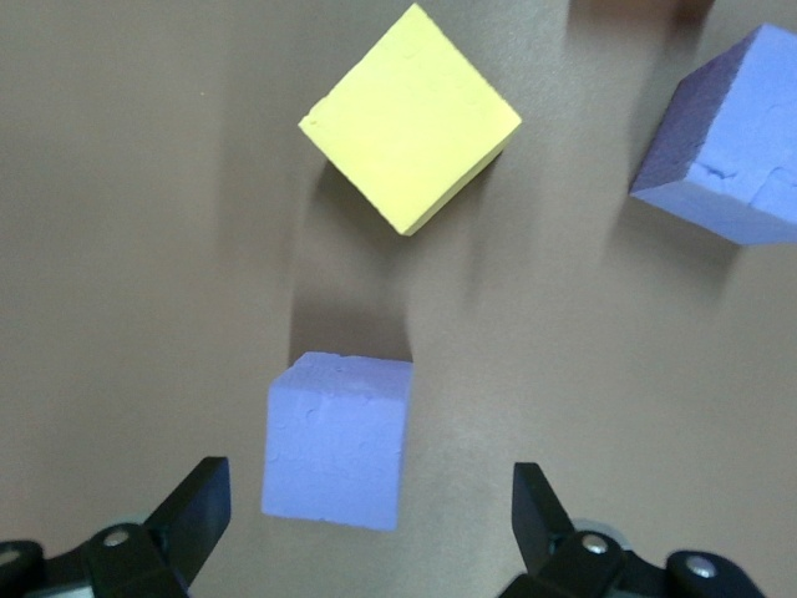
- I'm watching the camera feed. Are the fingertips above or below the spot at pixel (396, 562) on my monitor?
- Above.
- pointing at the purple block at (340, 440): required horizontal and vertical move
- 1.6cm left; 0.2cm up.
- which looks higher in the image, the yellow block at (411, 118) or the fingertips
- The yellow block at (411, 118).
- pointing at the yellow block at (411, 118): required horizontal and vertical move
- 1.4cm right; 13.1cm up.
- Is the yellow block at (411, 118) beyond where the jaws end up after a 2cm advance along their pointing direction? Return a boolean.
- True
